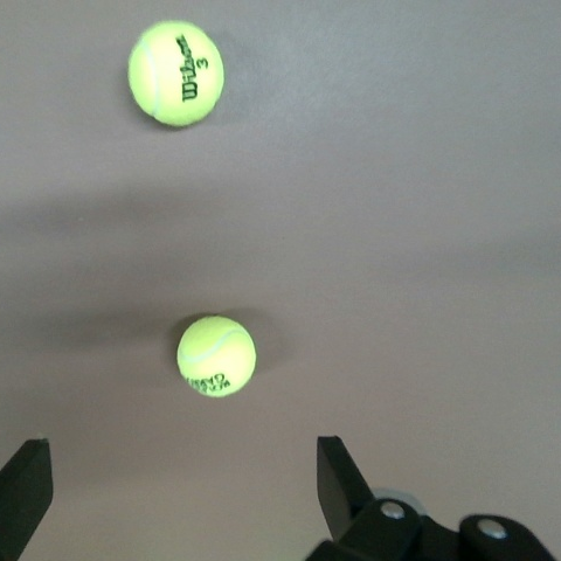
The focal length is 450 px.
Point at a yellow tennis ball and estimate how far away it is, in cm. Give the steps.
Position in the image: (177, 70)
Endpoints: (129, 73), (223, 73)
Span in pixels = 223 - 129 = 94 px
Actual span ≈ 6.5 cm
Depth = focal length · actual span / span in pixels = 450 · 6.5 / 94 = 31.1 cm
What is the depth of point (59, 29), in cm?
34.0
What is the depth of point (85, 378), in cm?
43.4
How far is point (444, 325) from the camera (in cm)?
42.7
